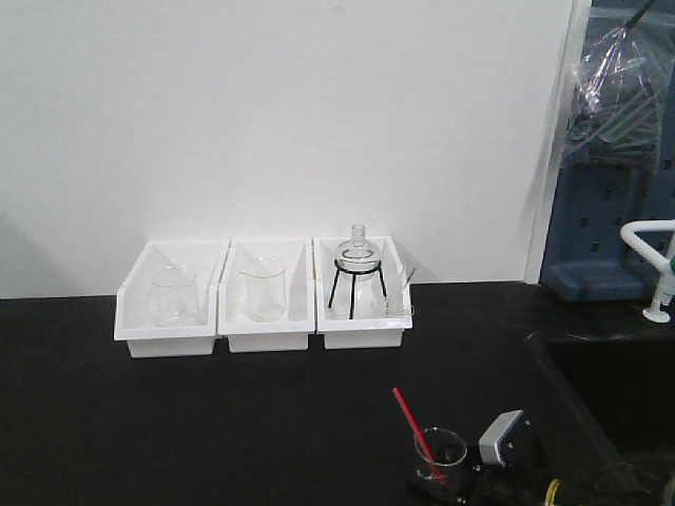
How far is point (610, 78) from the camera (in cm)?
87.7
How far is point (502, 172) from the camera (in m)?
0.996
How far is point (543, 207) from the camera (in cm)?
101.7
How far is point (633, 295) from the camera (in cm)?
98.7
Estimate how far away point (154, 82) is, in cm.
88.7
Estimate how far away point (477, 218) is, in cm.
102.5
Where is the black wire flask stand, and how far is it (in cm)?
(352, 289), 103.2 cm
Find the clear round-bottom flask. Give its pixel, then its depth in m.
(357, 259), 0.902 m
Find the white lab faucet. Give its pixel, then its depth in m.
(656, 313), 0.942 m
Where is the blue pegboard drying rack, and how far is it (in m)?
(589, 258), 1.057 m
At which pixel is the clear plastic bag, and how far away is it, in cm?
(617, 111), 87.7 cm
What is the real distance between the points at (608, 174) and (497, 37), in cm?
33.8
